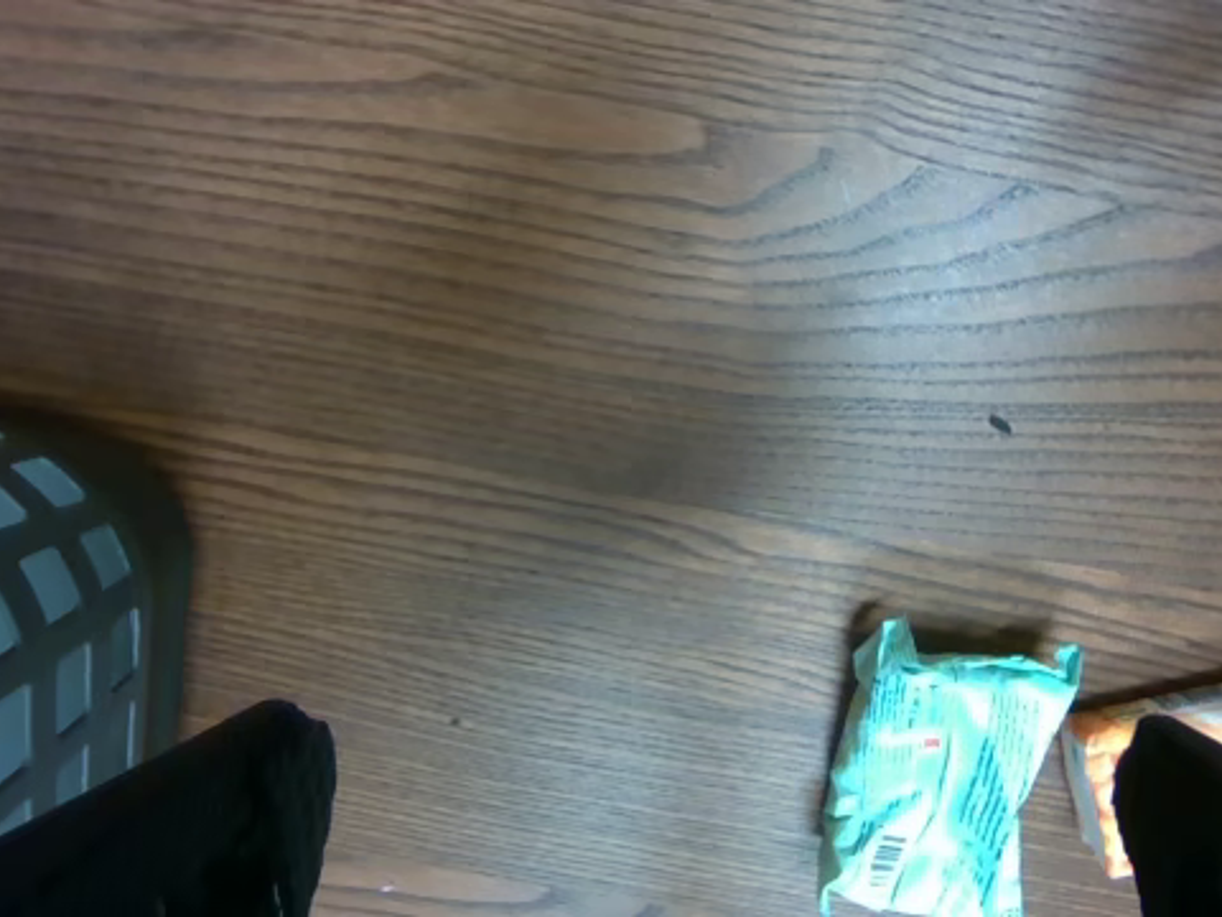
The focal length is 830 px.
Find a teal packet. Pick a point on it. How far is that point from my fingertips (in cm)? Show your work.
Where the fingertips would meet: at (708, 754), depth ≈ 9.5 cm
Teal packet: at (953, 714), depth ≈ 26.8 cm
Forward = object depth - fingertip depth = 26.8 - 9.5 = 17.3 cm
Right of the fingertips ≈ 7.8 cm
Down from the fingertips ≈ 4.8 cm
Total distance = √(forward² + right² + down²) = √(17.3² + 7.8² + 4.8²) = 19.6 cm
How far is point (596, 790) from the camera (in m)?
0.309
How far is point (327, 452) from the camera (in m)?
0.278
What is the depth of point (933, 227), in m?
0.259
